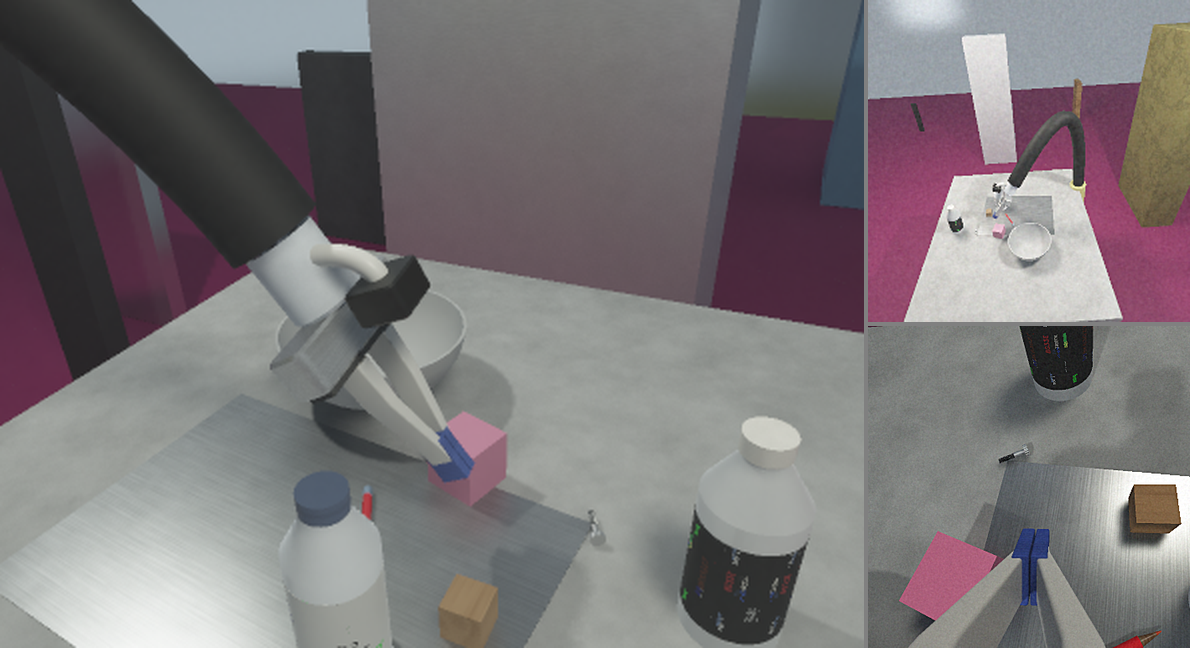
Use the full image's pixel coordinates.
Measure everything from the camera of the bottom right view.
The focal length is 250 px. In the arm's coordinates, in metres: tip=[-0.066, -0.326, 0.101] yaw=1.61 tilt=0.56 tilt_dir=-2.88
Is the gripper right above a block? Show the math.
Block: pixel (946, 575)
Going straight down, the gripper lands at: (1049, 560)
Offset right in the picture ≈ -0.058 m
Offset up in the picture ≈ -0.015 m
Picture right, in the arm's axes = (cos(yaw), sin(yaw)) = (cos(1.61), sin(1.61)) = (-0.039, 0.999)
Picture up, in the arm's axes = (-sin(yaw), cos(yaw)) = (-0.999, -0.039)
Move = offset right × picture right + offset up × picture up = -0.058 × (-0.039, 0.999) + (-0.015) × (-0.999, -0.039) = (0.017, -0.057) m
Target = tip + move = (-0.066, -0.326) + (0.017, -0.057) = (-0.049, -0.383) m
Distance to move = √(0.017² + (-0.057)²) = 0.059 m
Lined up (within 0.02 m)? 0.059 ≥ 0.02, so no
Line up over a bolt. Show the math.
Bolt: pixel (1015, 454)
Going straight down, the gripper lands at: (1049, 560)
Offset right in the picture ≈ -0.033 m
Offset up in the picture ≈ 0.093 m
Picture right, in the arm's axes = (cos(yaw), sin(yaw)) = (cos(1.61), sin(1.61)) = (-0.039, 0.999)
Picture up, in the arm's axes = (-sin(yaw), cos(yaw)) = (-0.999, -0.039)
Move = offset right × picture right + offset up × picture up = -0.033 × (-0.039, 0.999) + 0.093 × (-0.999, -0.039) = (-0.092, -0.037) m
Target = tip + move = (-0.066, -0.326) + (-0.092, -0.037) = (-0.158, -0.363) m
Distance to move = √((-0.092)² + (-0.037)²) = 0.099 m
Already lined up (within 0.02 m)? 0.099 ≥ 0.02, so no
